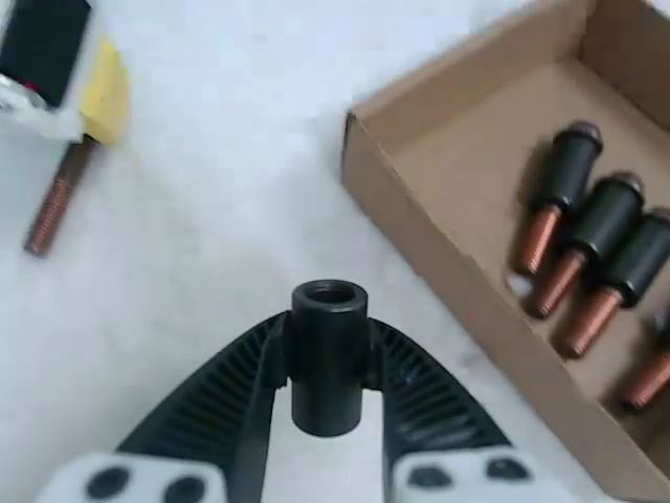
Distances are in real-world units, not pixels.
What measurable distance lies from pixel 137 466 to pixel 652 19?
27.7 centimetres

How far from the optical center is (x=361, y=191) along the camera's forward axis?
208 millimetres

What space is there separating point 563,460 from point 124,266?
0.625ft

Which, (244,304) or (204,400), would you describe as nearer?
(204,400)

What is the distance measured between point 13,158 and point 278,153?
11.9 centimetres

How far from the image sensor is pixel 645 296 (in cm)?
21.2

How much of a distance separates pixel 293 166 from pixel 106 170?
8.4 centimetres

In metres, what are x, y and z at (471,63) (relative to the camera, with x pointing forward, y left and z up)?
(0.220, -0.058, 0.087)

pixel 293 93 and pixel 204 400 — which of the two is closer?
pixel 204 400

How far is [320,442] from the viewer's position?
173 mm

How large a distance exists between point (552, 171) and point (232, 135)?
0.496 ft

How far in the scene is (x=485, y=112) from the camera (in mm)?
247

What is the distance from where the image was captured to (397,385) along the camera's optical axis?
101 millimetres

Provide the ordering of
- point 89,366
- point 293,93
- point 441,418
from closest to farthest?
point 441,418
point 89,366
point 293,93

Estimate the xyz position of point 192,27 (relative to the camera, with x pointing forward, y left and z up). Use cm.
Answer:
(25.1, 8.2, 11.9)

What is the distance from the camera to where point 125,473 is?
0.241 ft

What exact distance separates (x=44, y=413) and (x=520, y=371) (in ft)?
0.585

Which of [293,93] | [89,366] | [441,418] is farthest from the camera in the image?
[293,93]

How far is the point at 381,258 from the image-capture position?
208 mm

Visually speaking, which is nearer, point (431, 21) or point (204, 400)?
point (204, 400)

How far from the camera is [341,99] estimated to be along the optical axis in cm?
23.9

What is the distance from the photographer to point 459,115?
245mm

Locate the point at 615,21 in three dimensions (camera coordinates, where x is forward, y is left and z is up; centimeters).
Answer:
(24.0, -13.7, 11.7)
